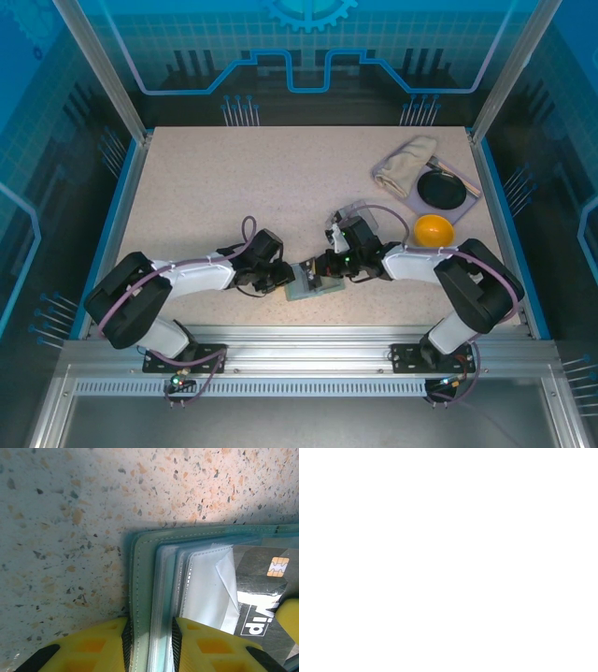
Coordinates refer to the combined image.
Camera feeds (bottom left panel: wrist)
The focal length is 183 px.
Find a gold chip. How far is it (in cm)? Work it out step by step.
Location: (278, 567)
Edge pixels: (274, 576), (281, 557)
Size in the image = √((281 - 274)² + (576 - 557)²) = 20 px
Physical size ≈ 1.0 cm
Distance from the camera = focal length · physical size / size in the image = 183 · 1.0 / 20 = 9.2 cm
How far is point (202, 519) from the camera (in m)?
0.094
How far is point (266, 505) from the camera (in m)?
0.116
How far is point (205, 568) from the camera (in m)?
0.085
